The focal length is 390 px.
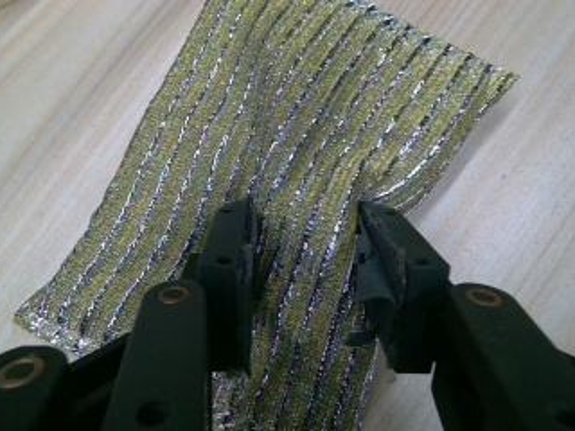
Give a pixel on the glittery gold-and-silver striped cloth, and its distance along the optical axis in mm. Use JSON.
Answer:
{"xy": [295, 135], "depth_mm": 99}

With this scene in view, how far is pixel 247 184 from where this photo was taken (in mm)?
99

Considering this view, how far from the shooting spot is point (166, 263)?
9.7cm

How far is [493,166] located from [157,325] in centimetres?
10.5

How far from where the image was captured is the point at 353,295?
91 mm

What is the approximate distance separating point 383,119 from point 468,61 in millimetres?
27

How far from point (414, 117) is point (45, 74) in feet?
0.39

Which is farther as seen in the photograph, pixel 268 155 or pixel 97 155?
pixel 97 155

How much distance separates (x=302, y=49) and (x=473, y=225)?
0.07m

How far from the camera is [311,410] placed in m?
0.09

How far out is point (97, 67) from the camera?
12.8 cm

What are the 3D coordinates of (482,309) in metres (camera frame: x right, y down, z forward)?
(0.032, 0.016, 0.066)

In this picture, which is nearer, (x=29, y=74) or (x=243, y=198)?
(x=243, y=198)

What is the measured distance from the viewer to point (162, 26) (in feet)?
0.43

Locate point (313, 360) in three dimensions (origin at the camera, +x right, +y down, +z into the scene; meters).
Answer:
(0.006, 0.033, 0.089)

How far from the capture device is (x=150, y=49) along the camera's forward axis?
128 mm

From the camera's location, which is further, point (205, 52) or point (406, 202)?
point (205, 52)

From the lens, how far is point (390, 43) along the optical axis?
0.10m
